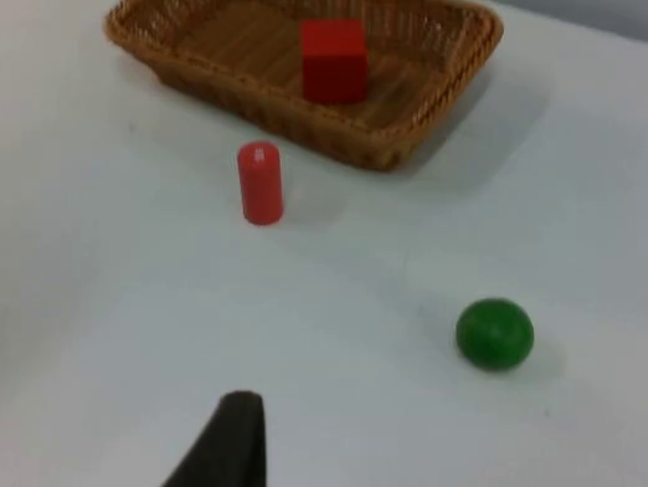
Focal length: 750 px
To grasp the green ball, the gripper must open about forty-four millimetres.
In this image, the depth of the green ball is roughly four hundred thirty-seven millimetres.
